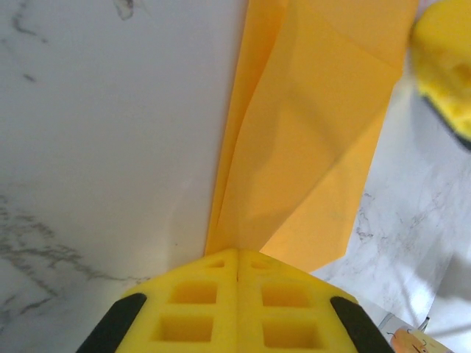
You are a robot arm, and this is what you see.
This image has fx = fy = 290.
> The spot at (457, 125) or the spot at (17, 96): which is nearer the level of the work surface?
The spot at (17, 96).
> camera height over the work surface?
0.056 m.
